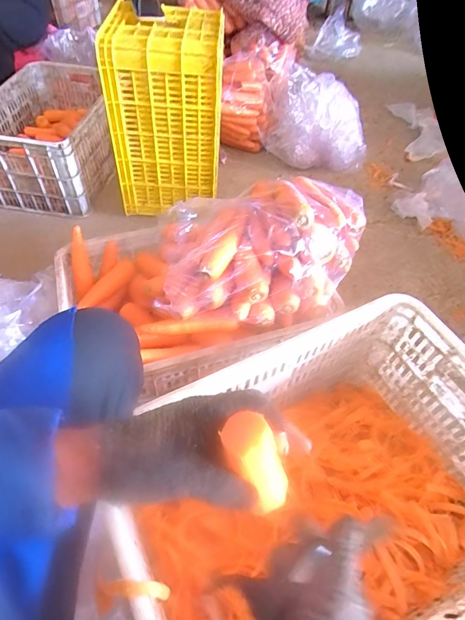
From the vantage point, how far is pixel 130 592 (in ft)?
1.384

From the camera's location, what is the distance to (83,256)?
846mm

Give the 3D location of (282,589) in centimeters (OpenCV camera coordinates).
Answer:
(4.0, 22.3, 31.3)

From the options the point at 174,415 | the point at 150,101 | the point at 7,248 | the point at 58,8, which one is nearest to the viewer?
the point at 174,415

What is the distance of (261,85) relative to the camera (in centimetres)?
146.1

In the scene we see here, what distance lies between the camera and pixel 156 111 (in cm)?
104.7

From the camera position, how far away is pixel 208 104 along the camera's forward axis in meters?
1.037

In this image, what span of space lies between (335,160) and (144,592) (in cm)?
146.7

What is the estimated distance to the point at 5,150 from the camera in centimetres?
115.9

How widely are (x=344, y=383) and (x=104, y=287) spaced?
0.581 meters

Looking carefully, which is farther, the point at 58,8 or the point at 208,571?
the point at 58,8

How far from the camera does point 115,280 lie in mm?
844

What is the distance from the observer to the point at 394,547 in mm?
616

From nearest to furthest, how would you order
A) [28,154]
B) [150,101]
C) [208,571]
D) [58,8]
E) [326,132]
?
[208,571] < [150,101] < [28,154] < [326,132] < [58,8]

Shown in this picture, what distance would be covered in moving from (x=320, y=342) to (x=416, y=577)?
0.386 m

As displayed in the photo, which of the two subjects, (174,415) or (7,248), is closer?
(174,415)

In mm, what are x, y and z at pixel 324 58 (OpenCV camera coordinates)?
(531, -1457, 2270)

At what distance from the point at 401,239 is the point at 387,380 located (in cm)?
69.4

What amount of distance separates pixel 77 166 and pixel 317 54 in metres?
1.802

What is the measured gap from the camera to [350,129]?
4.618 ft

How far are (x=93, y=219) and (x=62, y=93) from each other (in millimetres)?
531

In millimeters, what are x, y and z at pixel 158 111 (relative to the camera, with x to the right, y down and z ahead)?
(-197, -529, 1049)

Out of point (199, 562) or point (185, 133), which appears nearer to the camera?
point (199, 562)
